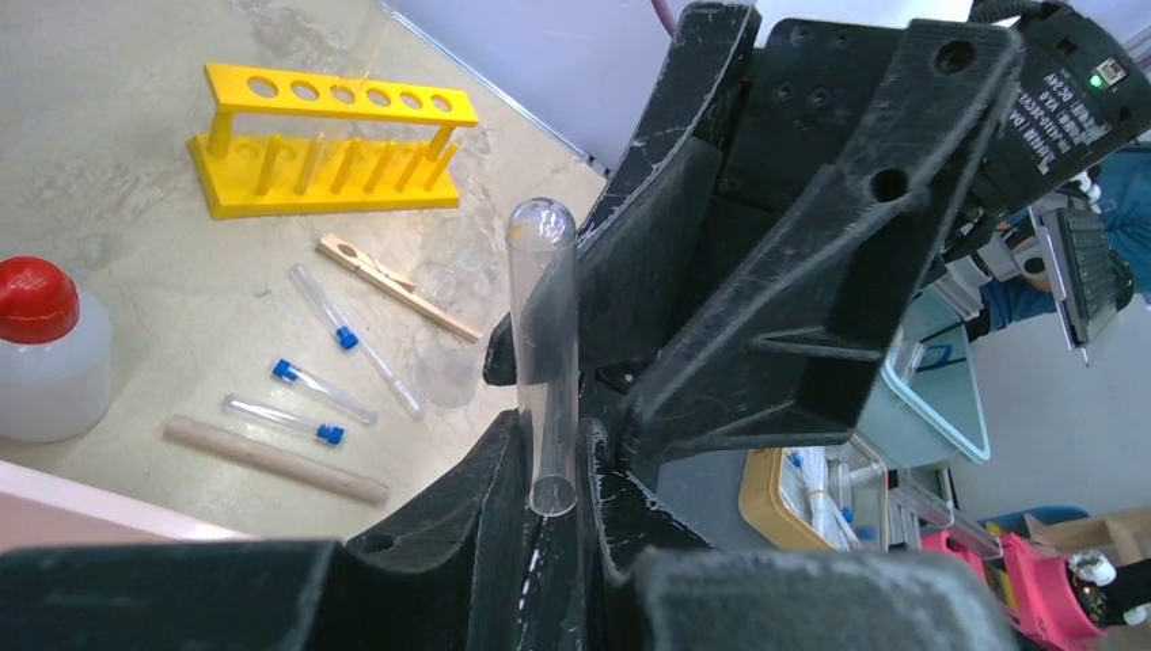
Input: After trading the spots of the tube at pixel (540, 223) and the blue cap at pixel (329, 433), which way would the tube at pixel (540, 223) have moved in the picture, left or right?
Output: left
Input: Would a robot be mistaken if it reported that the wooden stick at pixel (185, 430) appears right of the tube at pixel (540, 223) in the camera image?
Output: yes
Input: Does the tube at pixel (540, 223) fall short of being as close to the camera as the wooden stick at pixel (185, 430)?
Output: no
Input: Would it be incorrect to say the blue cap at pixel (329, 433) sits farther from the lens than the tube at pixel (540, 223)?
Output: no
Input: To slide the wooden stick at pixel (185, 430) to the horizontal centre of the photo, which way should it move, left or right?
Output: right
